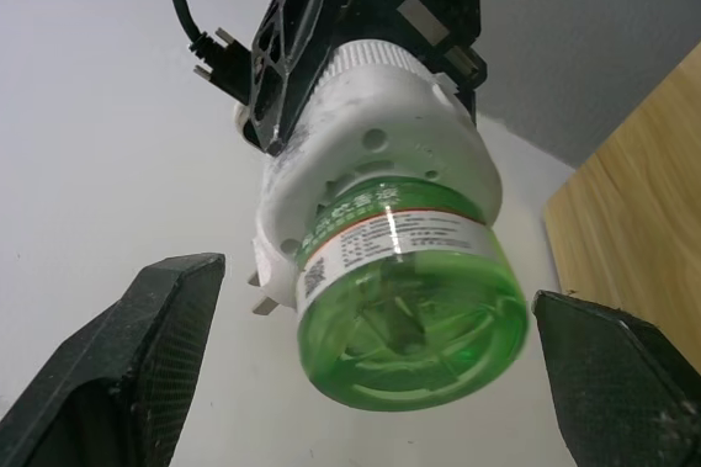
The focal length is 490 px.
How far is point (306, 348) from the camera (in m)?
0.10
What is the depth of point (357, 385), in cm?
10.9
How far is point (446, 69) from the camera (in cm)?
16.8
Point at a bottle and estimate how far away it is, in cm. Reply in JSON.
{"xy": [424, 291], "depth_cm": 9.3}
